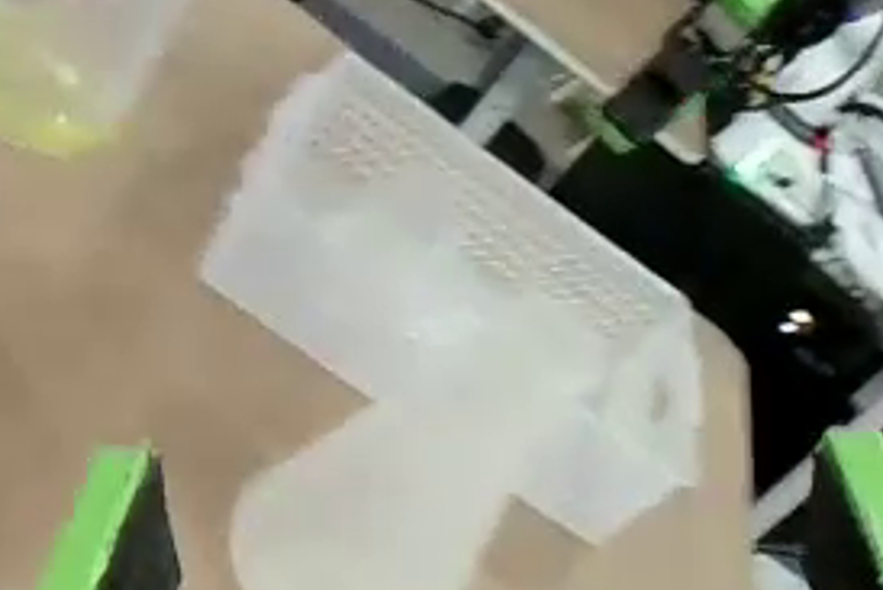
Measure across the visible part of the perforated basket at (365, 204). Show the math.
Actual size: about 28.6 cm
Opposite edges: (255, 151), (695, 466)
Size in pixels = sqrt((695 - 255)^2 + (466 - 151)^2) = 541 px
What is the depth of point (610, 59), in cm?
187.6
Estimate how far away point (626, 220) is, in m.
1.964
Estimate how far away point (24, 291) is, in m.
0.492
